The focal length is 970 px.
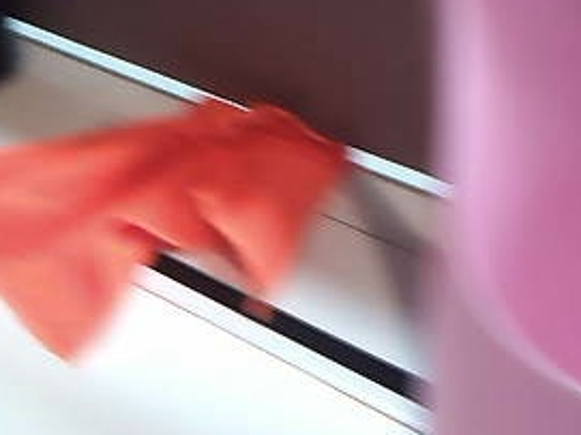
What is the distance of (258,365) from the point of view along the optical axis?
1.561 feet

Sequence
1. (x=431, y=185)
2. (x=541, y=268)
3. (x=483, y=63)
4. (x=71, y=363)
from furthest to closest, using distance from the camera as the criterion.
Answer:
(x=431, y=185) → (x=71, y=363) → (x=541, y=268) → (x=483, y=63)

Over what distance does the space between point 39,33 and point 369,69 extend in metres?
0.290

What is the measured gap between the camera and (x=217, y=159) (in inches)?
22.03

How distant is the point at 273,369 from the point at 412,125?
0.531ft

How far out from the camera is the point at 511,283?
1.067ft

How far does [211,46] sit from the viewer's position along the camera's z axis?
600 mm

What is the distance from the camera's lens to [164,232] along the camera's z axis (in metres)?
0.525

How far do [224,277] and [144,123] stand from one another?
0.402ft

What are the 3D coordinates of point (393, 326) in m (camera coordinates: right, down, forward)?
(0.051, 0.055, 0.498)

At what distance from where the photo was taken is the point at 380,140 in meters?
0.568

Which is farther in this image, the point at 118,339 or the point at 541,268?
the point at 118,339

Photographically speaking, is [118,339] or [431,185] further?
[431,185]

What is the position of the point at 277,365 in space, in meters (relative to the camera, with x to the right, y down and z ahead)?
(-0.006, 0.072, 0.476)

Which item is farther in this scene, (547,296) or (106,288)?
(106,288)

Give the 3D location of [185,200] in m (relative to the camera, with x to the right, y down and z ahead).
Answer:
(-0.058, -0.010, 0.537)

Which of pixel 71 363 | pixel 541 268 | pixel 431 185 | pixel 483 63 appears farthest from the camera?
pixel 431 185

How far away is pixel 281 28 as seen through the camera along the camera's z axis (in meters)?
0.562

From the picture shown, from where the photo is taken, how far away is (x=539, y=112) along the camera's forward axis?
0.317m

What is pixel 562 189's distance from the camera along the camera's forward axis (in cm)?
32.6

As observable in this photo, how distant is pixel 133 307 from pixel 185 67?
0.187 meters

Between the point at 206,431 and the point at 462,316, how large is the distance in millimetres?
216

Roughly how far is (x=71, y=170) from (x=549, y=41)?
0.302 meters
